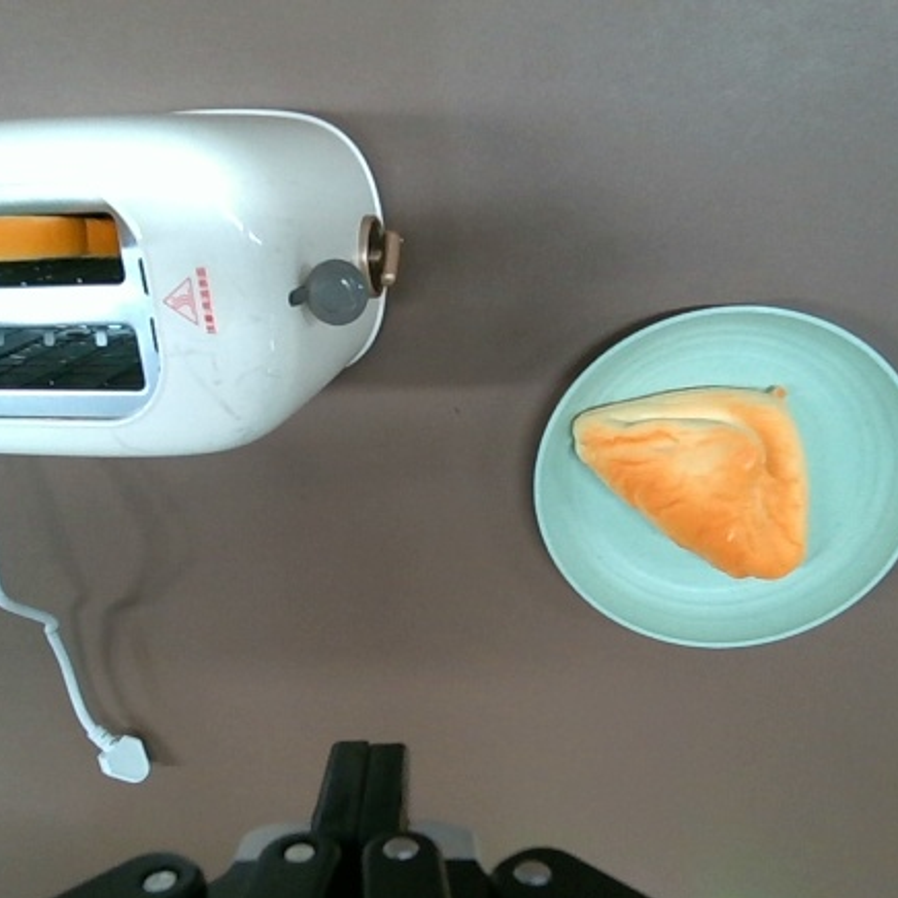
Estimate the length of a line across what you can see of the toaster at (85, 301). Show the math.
True size ~ 12.6 cm
Edges: (75, 120), (94, 453)
Apparent size = sqrt((94 - 75)**2 + (453 - 120)**2) = 334 px
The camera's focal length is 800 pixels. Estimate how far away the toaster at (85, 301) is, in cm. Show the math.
Depth = focal length * true size / apparent size = 800 * 12.6 / 334 = 30.2 cm
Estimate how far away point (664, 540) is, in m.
0.459
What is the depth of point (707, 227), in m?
0.392
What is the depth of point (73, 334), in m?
0.354
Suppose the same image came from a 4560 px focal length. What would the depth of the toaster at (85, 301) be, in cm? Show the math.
Depth = focal length * true size / apparent size = 4560 * 12.6 / 334 = 172.0 cm
